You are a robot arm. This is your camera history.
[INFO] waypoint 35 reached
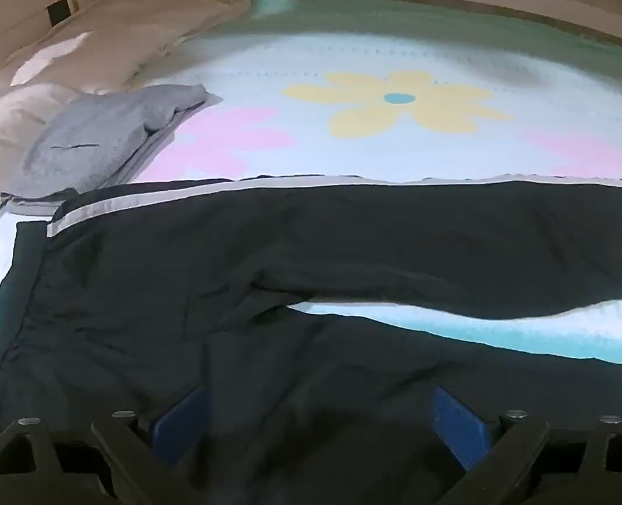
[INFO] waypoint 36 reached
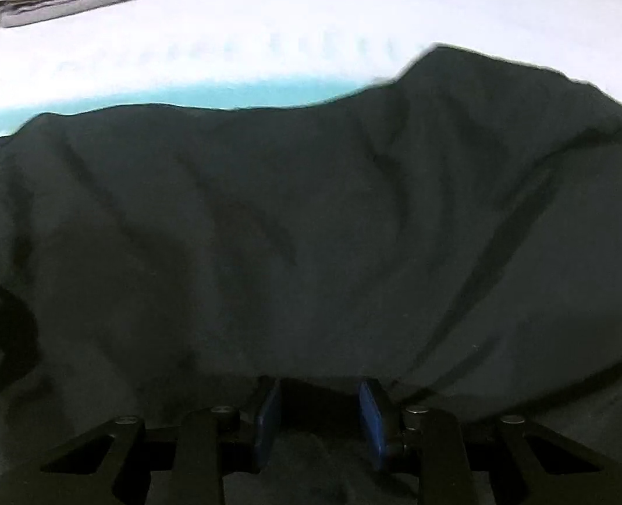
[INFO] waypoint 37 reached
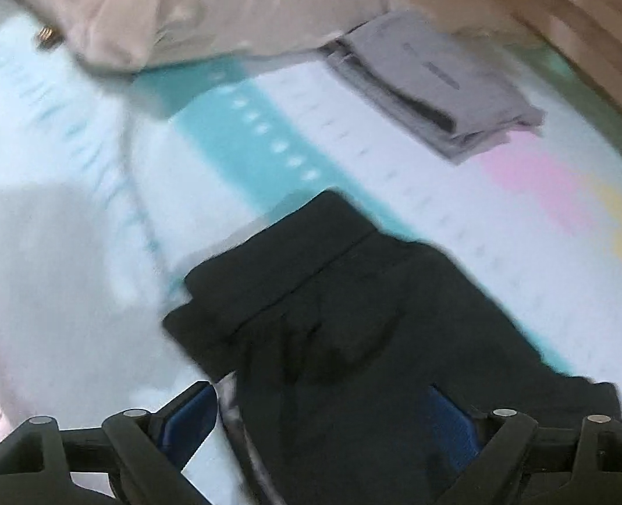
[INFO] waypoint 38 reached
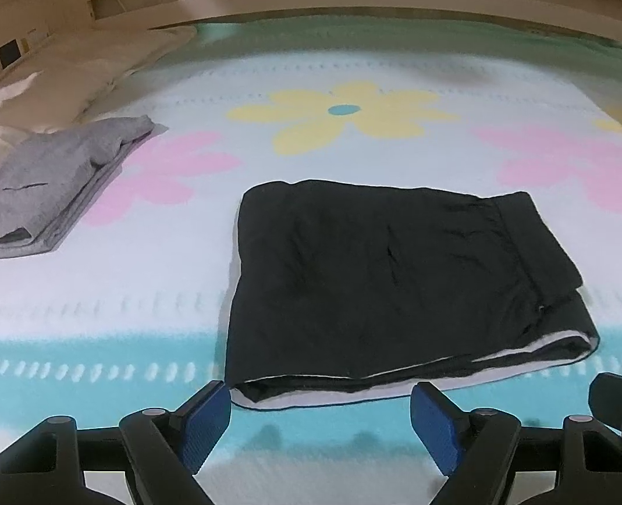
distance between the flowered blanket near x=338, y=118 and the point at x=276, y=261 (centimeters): 30.5
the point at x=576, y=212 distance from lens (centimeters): 40.0
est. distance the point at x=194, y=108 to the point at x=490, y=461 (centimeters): 69.7
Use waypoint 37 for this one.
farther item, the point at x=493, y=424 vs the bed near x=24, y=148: bed near x=24, y=148
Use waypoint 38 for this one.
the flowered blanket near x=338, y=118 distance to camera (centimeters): 58.2
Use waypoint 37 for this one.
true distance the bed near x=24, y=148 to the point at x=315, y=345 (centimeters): 23.0
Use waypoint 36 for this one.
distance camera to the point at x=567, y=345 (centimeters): 14.4
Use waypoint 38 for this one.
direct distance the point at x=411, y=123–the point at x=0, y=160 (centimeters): 62.8
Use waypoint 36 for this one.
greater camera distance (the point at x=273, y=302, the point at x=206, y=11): point at x=206, y=11
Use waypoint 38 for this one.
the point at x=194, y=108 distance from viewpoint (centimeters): 67.0
